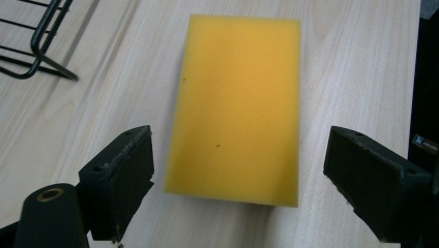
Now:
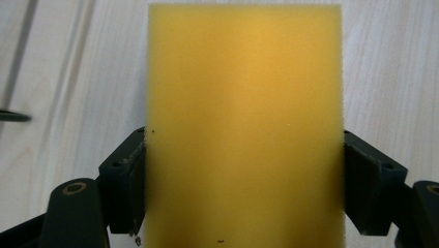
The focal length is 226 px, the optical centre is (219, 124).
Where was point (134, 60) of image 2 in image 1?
[160, 44]
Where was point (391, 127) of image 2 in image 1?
[360, 106]
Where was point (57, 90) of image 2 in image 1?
[101, 61]
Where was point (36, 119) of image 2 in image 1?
[82, 80]
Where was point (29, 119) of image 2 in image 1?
[77, 79]
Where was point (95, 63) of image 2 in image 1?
[132, 44]
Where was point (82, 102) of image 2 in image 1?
[117, 70]
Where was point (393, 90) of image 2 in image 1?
[362, 77]
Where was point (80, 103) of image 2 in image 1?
[116, 71]
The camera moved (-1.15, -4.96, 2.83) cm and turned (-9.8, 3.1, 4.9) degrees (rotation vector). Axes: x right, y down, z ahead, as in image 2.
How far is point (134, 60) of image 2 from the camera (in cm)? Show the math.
In image 1: (160, 44)
Lens distortion: small
With the camera's turn undone = (160, 44) rotated by (9.8, -3.1, -4.9) degrees = (132, 2)
Shift in y = 2 − 60 = -58 px
Pixels from centre = 2 − 124 = -122 px
Depth = (focal length × move down − pixels from centre × move ahead) ÷ shift = (226 × (-4.96) − (-122) × 2.83) ÷ (-58) = (-1120.96 − (-345.26)) ÷ (-58) = -775.7 ÷ (-58) = 13.4 cm
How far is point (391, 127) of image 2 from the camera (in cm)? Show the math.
In image 1: (360, 106)
Lens distortion: small
With the camera's turn undone = (360, 106) rotated by (9.8, -3.1, -4.9) degrees = (344, 56)
Shift in y = 56 − 127 = -71 px
Pixels from centre = 56 − 124 = -68 px
Depth = (focal length × move down − pixels from centre × move ahead) ÷ shift = (226 × (-4.96) − (-68) × 2.83) ÷ (-71) = (-1120.96 − (-192.44)) ÷ (-71) = -928.52 ÷ (-71) = 13.1 cm
